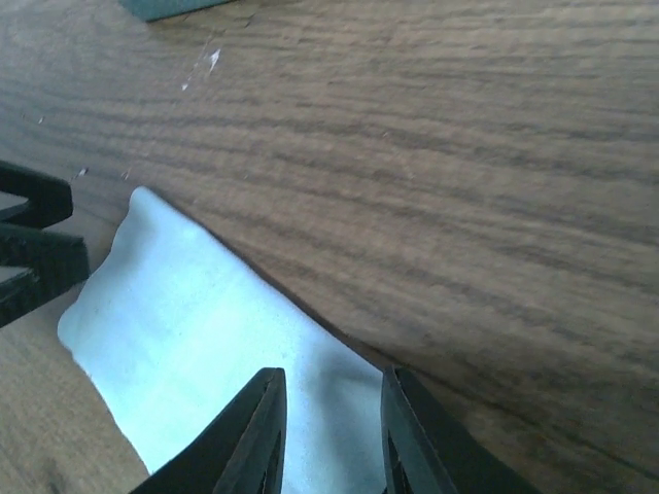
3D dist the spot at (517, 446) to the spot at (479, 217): 5.4 cm
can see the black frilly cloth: no
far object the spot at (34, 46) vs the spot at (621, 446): the spot at (34, 46)
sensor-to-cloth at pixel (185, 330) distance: 13.4 cm
